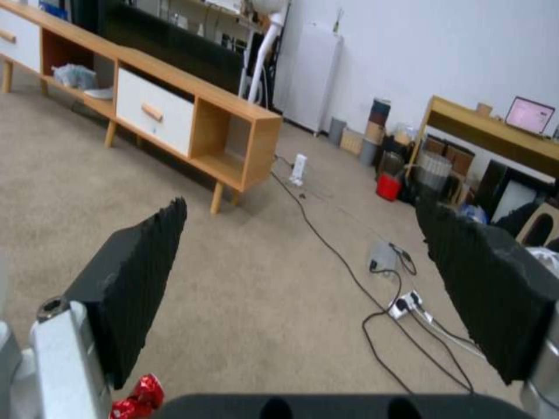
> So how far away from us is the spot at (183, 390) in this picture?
0.66 m
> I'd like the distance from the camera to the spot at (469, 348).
1.15 m
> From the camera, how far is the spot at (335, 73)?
4.04 m
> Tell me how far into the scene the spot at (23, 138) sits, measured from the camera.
1.31 m
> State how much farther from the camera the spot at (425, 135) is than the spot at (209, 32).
0.62 m
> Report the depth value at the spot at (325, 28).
3.96 m
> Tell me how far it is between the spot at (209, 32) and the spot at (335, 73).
1.87 m
